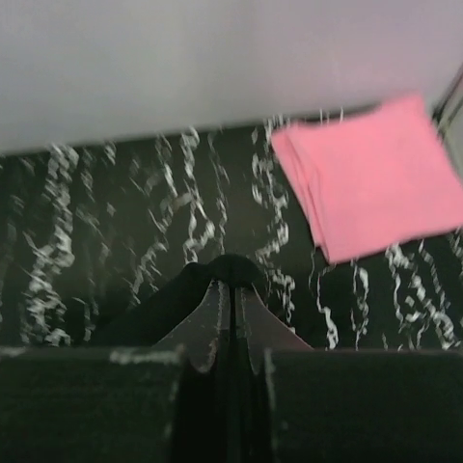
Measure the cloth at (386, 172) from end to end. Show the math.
Real size ≈ 22.8 cm
Endpoints: (298, 199), (445, 155)
Size in pixels = √((445 − 298)² + (199 − 155)²) = 153 px
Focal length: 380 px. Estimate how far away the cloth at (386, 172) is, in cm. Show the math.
Distance from the camera = focal length × real size ÷ size in pixels = 380 × 22.8 ÷ 153 = 56.6 cm
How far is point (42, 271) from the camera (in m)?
0.552
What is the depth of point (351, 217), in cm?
53.2
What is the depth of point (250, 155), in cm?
60.0
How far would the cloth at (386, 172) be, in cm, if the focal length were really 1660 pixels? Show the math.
Distance from the camera = focal length × real size ÷ size in pixels = 1660 × 22.8 ÷ 153 = 247.4 cm
